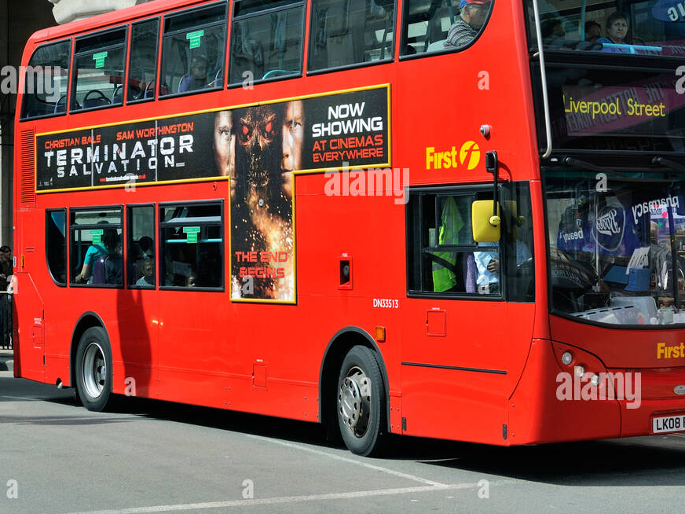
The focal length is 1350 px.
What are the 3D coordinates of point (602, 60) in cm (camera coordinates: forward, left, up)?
(1003, -194, 147)

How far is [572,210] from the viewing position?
389 inches

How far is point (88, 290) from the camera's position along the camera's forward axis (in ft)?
51.5

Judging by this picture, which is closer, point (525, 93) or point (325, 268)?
point (525, 93)

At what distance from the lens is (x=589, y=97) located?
10002mm

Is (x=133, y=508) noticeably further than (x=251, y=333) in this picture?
No

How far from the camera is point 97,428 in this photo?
1390 centimetres

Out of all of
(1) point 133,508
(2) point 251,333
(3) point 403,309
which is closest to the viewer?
(1) point 133,508

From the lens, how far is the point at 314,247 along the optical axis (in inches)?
477

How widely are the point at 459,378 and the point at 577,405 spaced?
1008mm

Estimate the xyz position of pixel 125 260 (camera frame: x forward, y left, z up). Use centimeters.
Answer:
(1486, 238, -4)

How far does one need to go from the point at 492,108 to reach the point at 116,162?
602 centimetres

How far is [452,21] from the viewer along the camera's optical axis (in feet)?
34.8

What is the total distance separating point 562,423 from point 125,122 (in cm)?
687

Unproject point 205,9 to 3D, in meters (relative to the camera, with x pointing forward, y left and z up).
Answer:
(13.68, 1.39, 2.52)

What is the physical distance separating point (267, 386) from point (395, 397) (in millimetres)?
2039

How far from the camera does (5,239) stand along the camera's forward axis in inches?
1356

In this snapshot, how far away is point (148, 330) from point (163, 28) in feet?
10.6

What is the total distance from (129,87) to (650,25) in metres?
6.40

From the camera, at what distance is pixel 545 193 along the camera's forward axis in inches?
383

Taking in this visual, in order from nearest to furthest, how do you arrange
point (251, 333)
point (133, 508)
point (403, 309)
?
point (133, 508) < point (403, 309) < point (251, 333)

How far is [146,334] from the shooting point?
48.3 feet

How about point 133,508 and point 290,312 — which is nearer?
point 133,508
